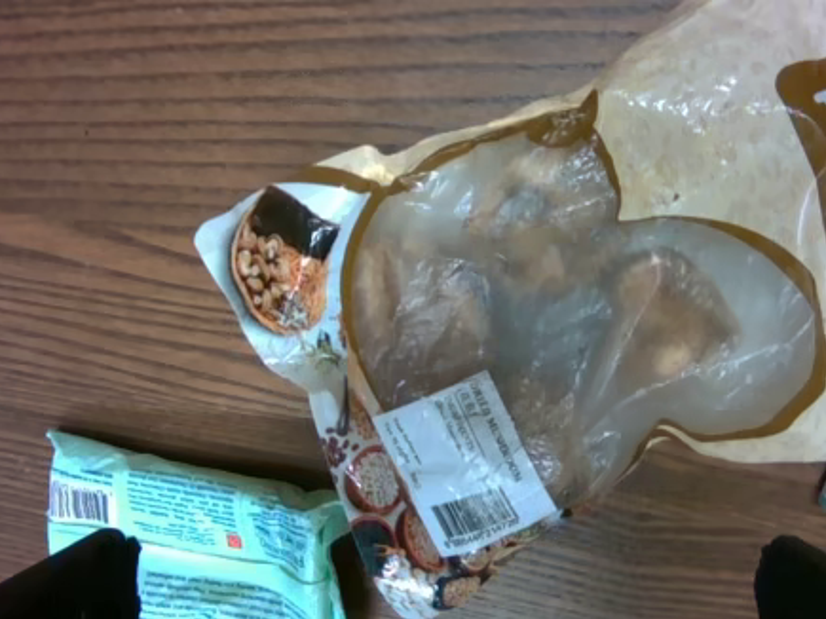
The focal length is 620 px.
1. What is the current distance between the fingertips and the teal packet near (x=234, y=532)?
0.138 m
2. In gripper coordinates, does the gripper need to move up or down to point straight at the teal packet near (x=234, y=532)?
down
